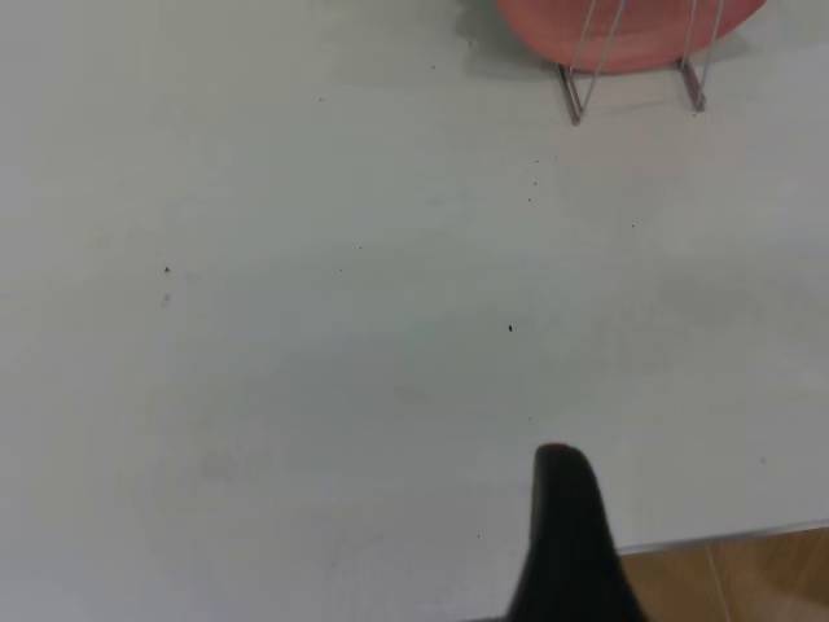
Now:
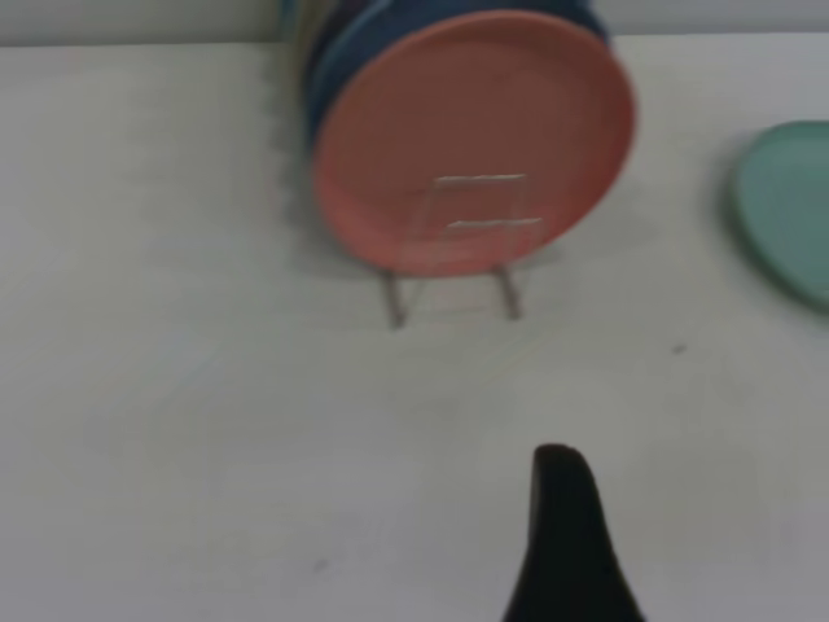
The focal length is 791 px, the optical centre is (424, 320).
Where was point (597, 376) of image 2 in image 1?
[786, 161]
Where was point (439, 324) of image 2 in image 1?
[618, 121]
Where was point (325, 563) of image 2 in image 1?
[514, 326]
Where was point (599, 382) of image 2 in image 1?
[788, 167]
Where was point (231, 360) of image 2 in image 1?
[420, 161]
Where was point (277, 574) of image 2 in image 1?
[472, 334]
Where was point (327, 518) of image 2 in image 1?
[514, 290]
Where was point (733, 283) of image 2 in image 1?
out of view
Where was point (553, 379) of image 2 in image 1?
[738, 165]
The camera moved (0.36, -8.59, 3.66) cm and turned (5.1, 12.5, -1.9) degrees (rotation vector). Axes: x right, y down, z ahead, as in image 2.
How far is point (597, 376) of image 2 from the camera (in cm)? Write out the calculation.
Same point in image 1: (786, 161)
Lens distortion: small
With the camera's turn undone = (786, 161) rotated by (-5.1, -12.5, 1.9) degrees = (594, 250)
Parallax in y = 250 - 376 = -126 px
Pixels from centre = 250 - 320 = -70 px
Depth = (focal length * move down - pixels from centre * move ahead) / parallax = (791 * (-8.59) - (-70) * 3.66) / (-126) = (-6794.69 - (-256.2)) / (-126) = -6538.49 / (-126) = 51.9 cm
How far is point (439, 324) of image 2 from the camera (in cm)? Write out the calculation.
Same point in image 1: (618, 121)
Lens distortion: small
With the camera's turn undone = (618, 121) rotated by (-5.1, -12.5, 1.9) degrees = (445, 203)
Parallax in y = 203 - 324 = -121 px
Pixels from centre = 203 - 320 = -117 px
Depth = (focal length * move down - pixels from centre * move ahead) / parallax = (791 * (-8.59) - (-117) * 3.66) / (-121) = (-6794.69 - (-428.22)) / (-121) = -6366.47 / (-121) = 52.6 cm
